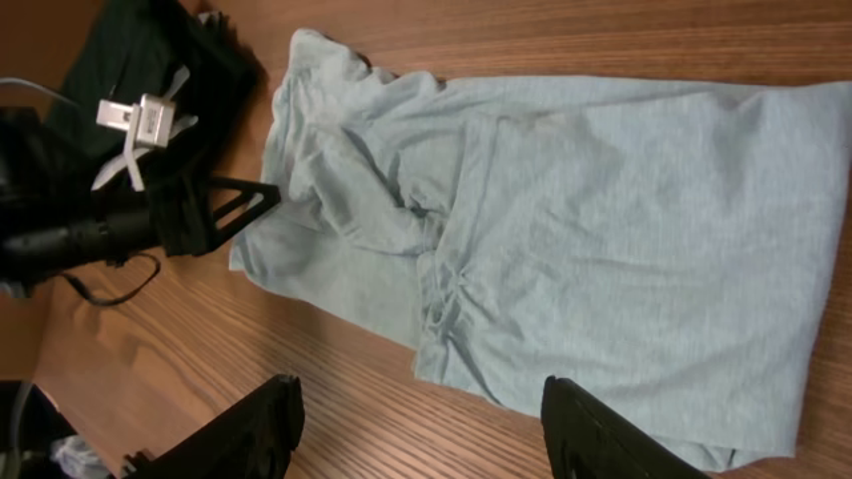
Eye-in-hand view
side shift to align with the cloth seen at (569,226) - Right: 96 millimetres.
TCP to the cloth seen at (569,226) along tool axis - 192 millimetres.
